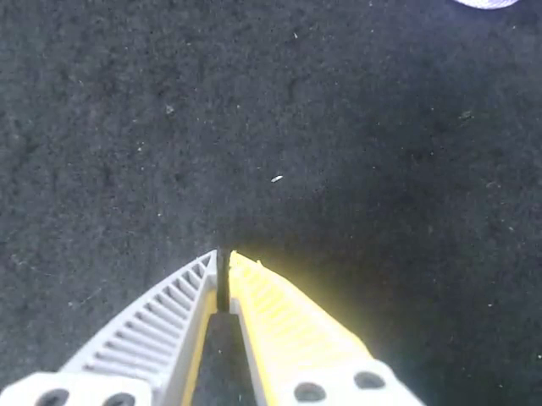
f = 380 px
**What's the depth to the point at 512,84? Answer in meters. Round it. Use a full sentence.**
Along the camera's viewing axis, the point at 512,84 is 0.16 m out.

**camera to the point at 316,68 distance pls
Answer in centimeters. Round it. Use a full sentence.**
The estimated depth of the point at 316,68 from the camera is 16 cm.

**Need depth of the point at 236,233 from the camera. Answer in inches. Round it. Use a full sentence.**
Looking through the camera, the point at 236,233 is about 6 in away.

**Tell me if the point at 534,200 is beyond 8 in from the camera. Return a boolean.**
false

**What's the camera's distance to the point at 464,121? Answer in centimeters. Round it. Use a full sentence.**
In this image, the depth of the point at 464,121 is roughly 15 cm.

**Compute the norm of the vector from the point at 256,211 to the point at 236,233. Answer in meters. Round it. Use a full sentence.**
Measured point to point, the point at 256,211 and the point at 236,233 are 0.01 m apart.

